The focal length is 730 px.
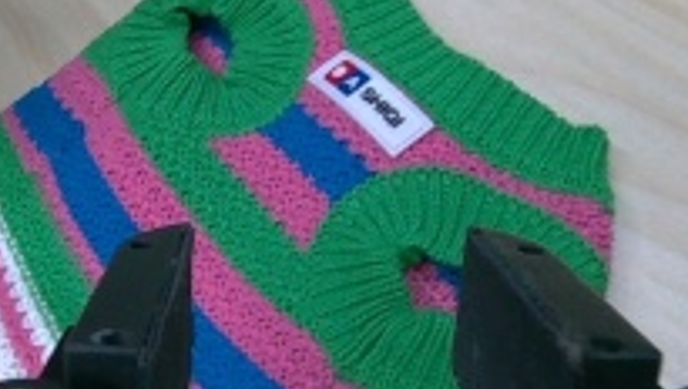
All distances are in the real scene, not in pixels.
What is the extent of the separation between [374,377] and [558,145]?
7.4 centimetres

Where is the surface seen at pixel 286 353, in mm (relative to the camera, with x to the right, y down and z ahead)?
(-13, 37, 167)

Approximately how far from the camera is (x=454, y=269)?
178 mm

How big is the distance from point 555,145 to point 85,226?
123 mm

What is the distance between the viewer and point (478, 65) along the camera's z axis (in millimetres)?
201

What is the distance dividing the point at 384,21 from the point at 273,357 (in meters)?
0.103

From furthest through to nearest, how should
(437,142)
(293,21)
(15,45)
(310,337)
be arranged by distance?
(15,45), (293,21), (437,142), (310,337)

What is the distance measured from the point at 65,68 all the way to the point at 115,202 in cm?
5.6

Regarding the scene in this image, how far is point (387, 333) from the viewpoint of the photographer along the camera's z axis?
0.547ft

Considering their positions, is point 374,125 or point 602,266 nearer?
point 602,266

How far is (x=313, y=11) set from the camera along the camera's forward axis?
0.217 metres

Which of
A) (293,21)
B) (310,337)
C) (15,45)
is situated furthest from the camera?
(15,45)

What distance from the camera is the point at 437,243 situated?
0.177 m

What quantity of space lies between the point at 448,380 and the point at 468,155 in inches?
2.32

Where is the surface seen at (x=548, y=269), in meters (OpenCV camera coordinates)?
(0.024, 0.009, 0.090)

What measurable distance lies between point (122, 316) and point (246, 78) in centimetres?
14.4

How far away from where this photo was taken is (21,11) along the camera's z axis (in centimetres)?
24.7

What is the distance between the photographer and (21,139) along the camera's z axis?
210mm

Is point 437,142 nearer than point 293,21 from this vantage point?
Yes

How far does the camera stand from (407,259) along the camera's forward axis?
179 millimetres

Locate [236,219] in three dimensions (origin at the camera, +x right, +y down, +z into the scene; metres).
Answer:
(-0.028, 0.007, 0.189)

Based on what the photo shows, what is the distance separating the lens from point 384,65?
0.674 feet
